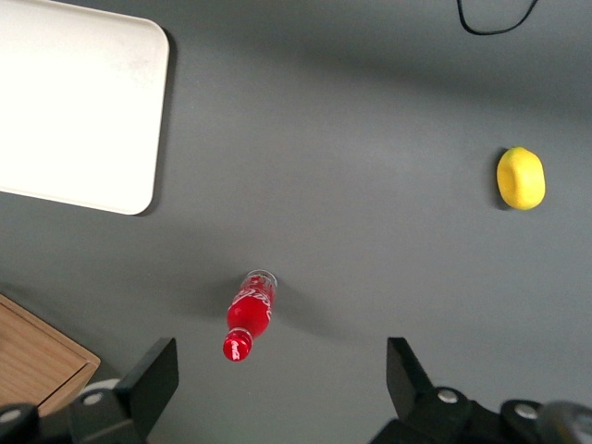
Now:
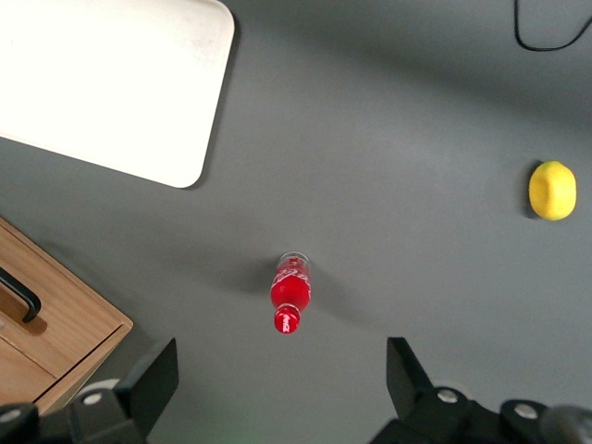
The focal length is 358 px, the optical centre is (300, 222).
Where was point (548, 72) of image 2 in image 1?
[501, 56]
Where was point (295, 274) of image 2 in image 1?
[252, 294]
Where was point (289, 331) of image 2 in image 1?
[240, 358]
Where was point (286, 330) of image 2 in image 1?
[236, 357]
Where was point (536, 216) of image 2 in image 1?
[508, 207]
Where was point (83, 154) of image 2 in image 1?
[30, 189]
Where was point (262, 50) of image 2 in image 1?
[200, 64]
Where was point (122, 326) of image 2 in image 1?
[87, 364]
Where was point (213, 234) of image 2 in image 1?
[172, 259]
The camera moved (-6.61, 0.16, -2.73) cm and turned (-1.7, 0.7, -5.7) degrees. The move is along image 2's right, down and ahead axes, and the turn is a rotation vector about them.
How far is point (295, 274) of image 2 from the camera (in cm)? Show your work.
Match in image 1: (252, 294)
Lens distortion: small
Corrected for the turn = (252, 294) rotated by (1.7, -0.7, 5.7) degrees = (241, 278)
Parallax in x = 241 - 295 = -54 px
Pixels from centre = 241 - 300 = -59 px
Depth = (focal length * move right - pixels from centre * move ahead) / parallax = (358 * (-6.61) - (-59) * (-2.73)) / (-54) = (-2366.38 - 161.07) / (-54) = -2527.45 / (-54) = 46.8 cm
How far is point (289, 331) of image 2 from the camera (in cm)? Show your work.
Match in image 1: (240, 358)
Lens distortion: small
Corrected for the turn = (240, 358) rotated by (1.7, -0.7, 5.7) degrees = (224, 340)
Parallax in x = 224 - 289 = -65 px
Pixels from centre = 224 - 300 = -76 px
Depth = (focal length * move right - pixels from centre * move ahead) / parallax = (358 * (-6.61) - (-76) * (-2.73)) / (-65) = (-2366.38 - 207.48) / (-65) = -2573.86 / (-65) = 39.6 cm
